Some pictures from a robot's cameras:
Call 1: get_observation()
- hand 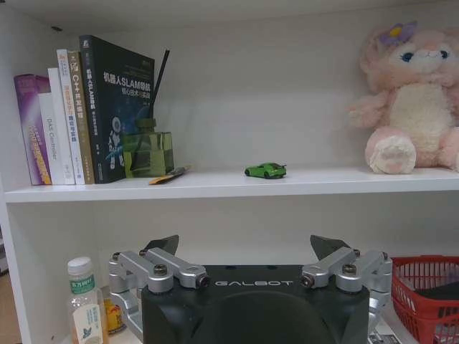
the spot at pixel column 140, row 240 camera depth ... 0.732 metres
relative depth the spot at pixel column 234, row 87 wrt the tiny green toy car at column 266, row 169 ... 0.173 metres
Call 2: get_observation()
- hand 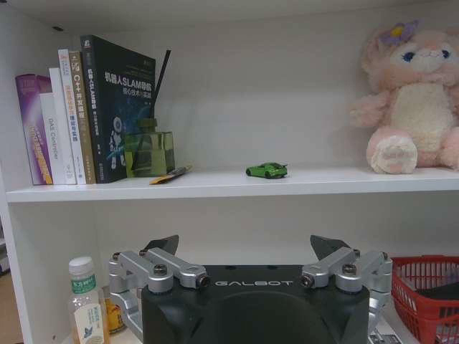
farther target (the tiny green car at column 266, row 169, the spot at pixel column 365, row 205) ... the spot at pixel column 365, row 205
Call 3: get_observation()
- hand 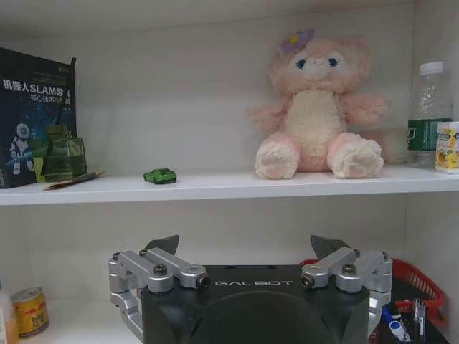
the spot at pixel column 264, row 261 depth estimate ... 0.695 metres
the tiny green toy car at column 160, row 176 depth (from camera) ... 0.475 metres
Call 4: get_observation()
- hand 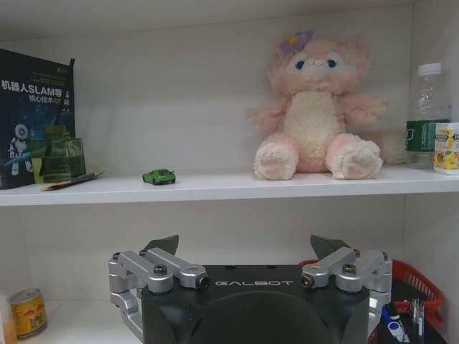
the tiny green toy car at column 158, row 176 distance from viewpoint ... 0.475 metres
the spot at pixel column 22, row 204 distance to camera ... 0.464 metres
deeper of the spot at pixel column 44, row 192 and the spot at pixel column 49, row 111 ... the spot at pixel column 49, row 111
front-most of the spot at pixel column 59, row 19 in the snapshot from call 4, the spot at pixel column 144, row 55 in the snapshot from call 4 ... the spot at pixel column 59, row 19 in the snapshot from call 4
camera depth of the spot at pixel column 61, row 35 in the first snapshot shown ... 0.633 metres
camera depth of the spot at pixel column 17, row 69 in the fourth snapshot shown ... 0.540 metres
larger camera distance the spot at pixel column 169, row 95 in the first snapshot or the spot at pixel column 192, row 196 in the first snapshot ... the spot at pixel column 169, row 95 in the first snapshot
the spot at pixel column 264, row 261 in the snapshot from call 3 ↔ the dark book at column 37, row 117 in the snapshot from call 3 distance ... 0.600 metres
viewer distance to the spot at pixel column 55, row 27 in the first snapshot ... 0.606 metres
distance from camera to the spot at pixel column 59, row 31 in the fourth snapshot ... 0.611 metres
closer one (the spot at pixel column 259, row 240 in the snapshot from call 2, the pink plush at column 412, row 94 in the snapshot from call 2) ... the pink plush at column 412, row 94 in the snapshot from call 2
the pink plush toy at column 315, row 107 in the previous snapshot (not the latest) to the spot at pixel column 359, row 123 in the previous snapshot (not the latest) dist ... 0.083 metres
